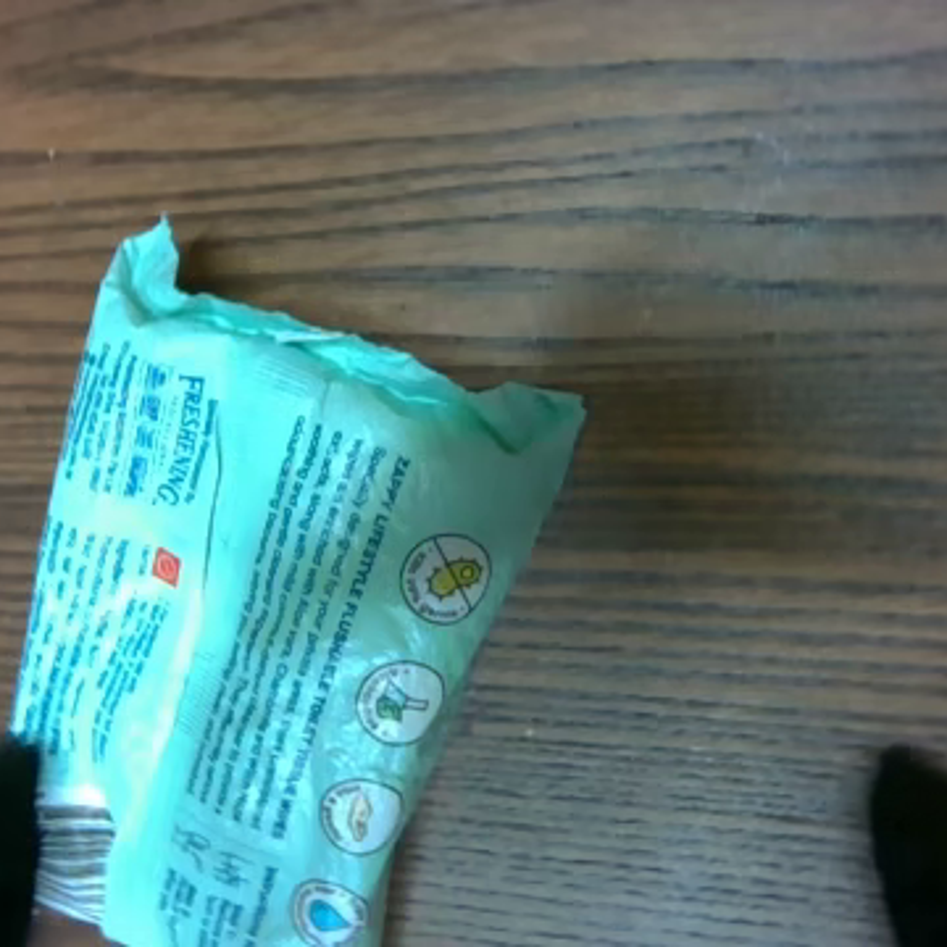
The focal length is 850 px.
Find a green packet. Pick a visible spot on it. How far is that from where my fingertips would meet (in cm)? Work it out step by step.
Where the fingertips would meet: pixel (480, 781), depth ~ 9.5 cm
Green packet: pixel (306, 490), depth ~ 11.6 cm
Forward = object depth - fingertip depth = 11.6 - 9.5 = 2.1 cm
Right of the fingertips ~ -2.4 cm
Down from the fingertips ~ -3.2 cm
Distance = sqrt(forward**2 + right**2 + down**2) = sqrt(2.1**2 + (-2.4)**2 + (-3.2)**2) = 4.5 cm
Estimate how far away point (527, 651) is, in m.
0.145
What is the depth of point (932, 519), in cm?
13.0
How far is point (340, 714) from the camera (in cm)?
12.1
